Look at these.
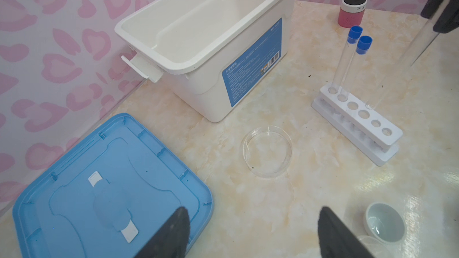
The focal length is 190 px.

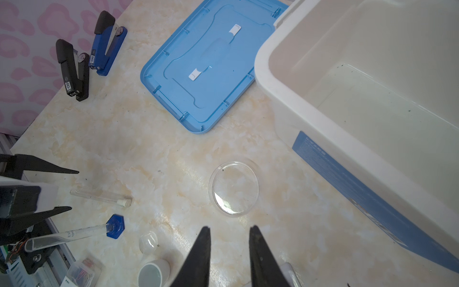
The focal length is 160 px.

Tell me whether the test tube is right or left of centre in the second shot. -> Left.
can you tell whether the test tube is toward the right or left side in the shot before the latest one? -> Right.
